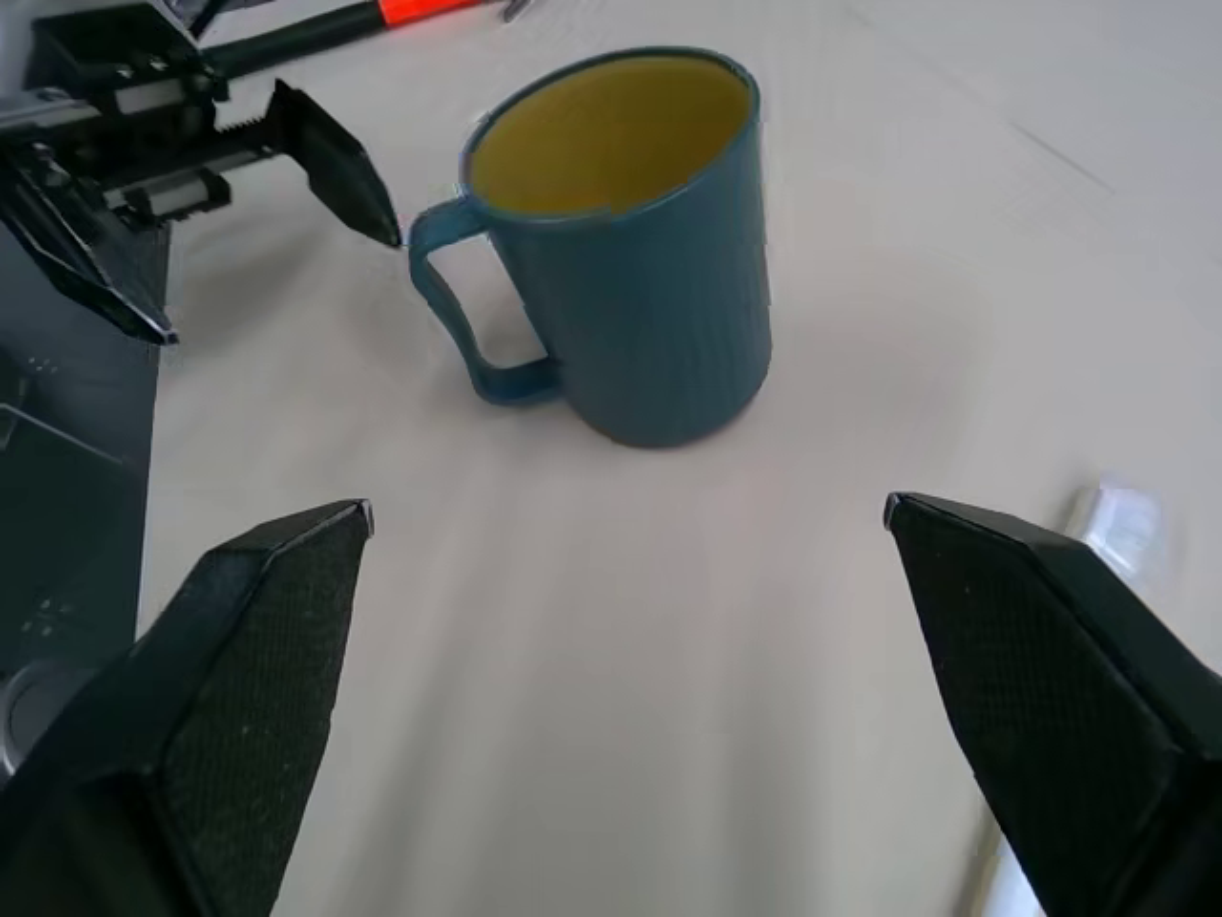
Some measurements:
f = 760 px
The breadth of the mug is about 10.0 cm.
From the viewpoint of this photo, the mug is 18.6 cm away.
